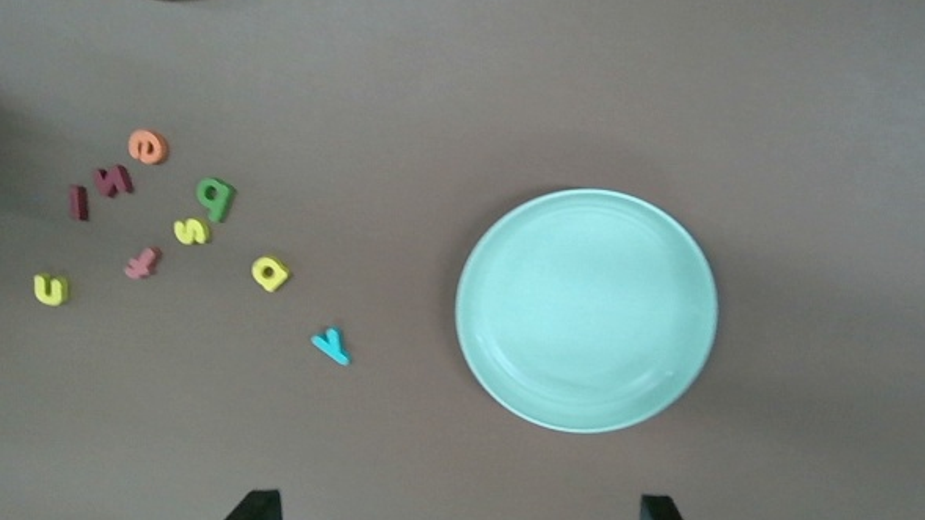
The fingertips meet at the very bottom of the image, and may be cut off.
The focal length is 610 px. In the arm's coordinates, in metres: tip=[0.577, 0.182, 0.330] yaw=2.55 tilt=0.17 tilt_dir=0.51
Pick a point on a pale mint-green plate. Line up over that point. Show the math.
Pale mint-green plate: pixel (588, 307)
Going straight down, the gripper lands at: (519, 253)
Gap right in the picture ≈ 0.054 m
Gap up in the picture ≈ -0.044 m
Picture right, in the arm's axes = (cos(yaw), sin(yaw)) = (cos(2.55), sin(2.55)) = (-0.830, 0.558)
Picture up, in the arm's axes = (-sin(yaw), cos(yaw)) = (-0.558, -0.830)
Move = gap right * picture right + gap up * picture up = 0.054 * (-0.830, 0.558) + (-0.044) * (-0.558, -0.830) = (-0.020, 0.067) m
Target = tip + move = (0.577, 0.182) + (-0.020, 0.067) = (0.557, 0.249) m
Distance to move = sqrt((-0.020)^2 + 0.067^2) = 0.070 m
Lined up to begin with (within 0.02 m)? 0.070 >= 0.02, so no
